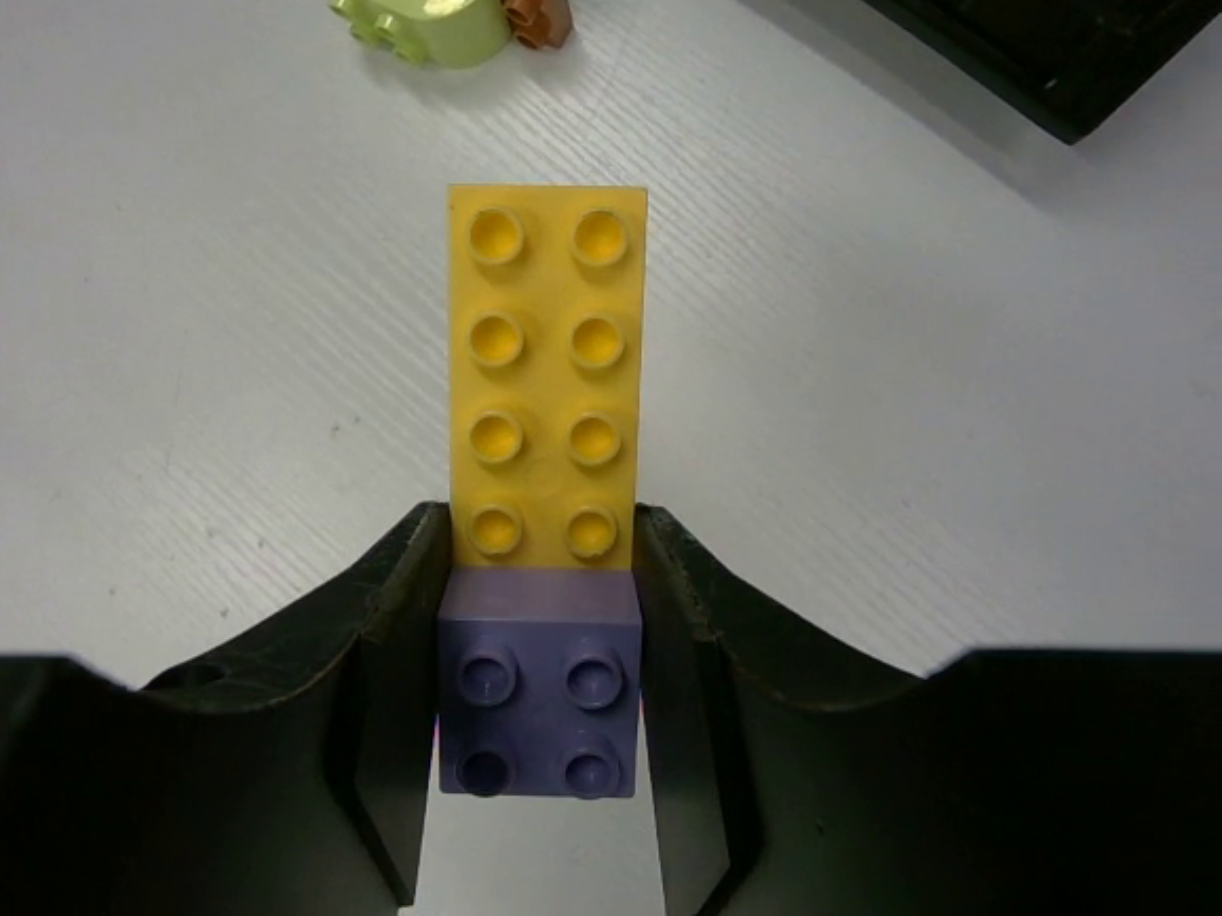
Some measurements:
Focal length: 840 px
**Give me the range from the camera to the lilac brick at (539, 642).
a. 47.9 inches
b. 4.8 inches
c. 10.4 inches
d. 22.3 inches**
b

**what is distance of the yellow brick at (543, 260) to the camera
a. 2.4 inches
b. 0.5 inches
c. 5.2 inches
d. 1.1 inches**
c

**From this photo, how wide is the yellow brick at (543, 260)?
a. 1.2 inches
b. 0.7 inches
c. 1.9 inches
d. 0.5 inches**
a

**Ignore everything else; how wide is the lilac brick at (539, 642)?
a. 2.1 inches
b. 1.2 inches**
b

